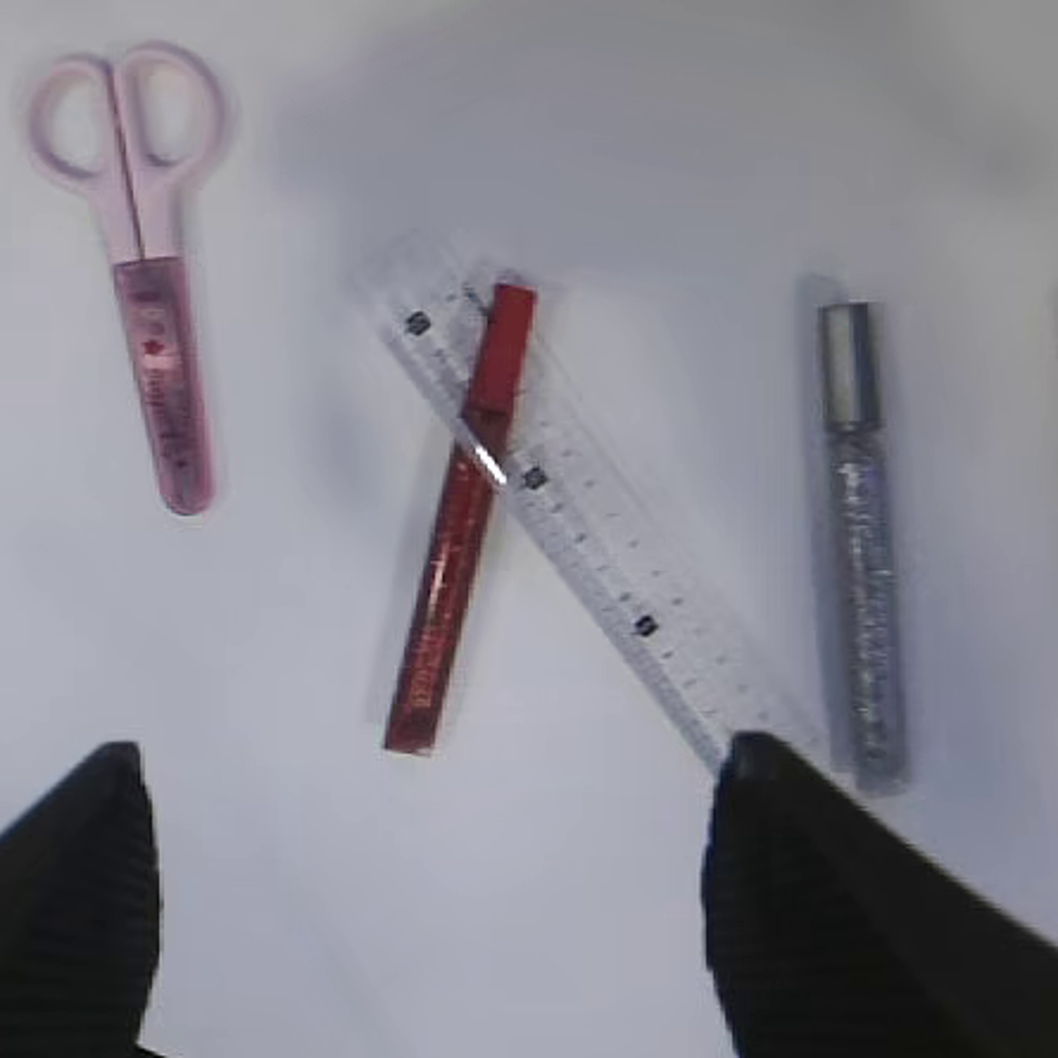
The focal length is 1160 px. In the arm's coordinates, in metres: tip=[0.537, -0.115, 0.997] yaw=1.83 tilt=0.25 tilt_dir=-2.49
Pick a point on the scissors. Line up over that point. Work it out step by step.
Scissors: at (146, 288)
Where the gripper would land: (478, 478)
Gap right in the picture ≈ -0.090 m
Gap up in the picture ≈ 0.049 m
Picture right, in the arm's axes = (cos(yaw), sin(yaw)) = (cos(1.83), sin(1.83)) = (-0.256, 0.967)
Picture up, in the arm's axes = (-sin(yaw), cos(yaw)) = (-0.967, -0.256)
Move = gap right × picture right + gap up × picture up = -0.090 × (-0.256, 0.967) + 0.049 × (-0.967, -0.256) = (-0.024, -0.100) m
New position = tip + move = (0.537, -0.115) + (-0.024, -0.100) = (0.513, -0.215) m
Distance to move = √((-0.024)² + (-0.100)²) = 0.103 m
Lined up before the move (within 0.02 m)? 0.103 ≥ 0.02, so no
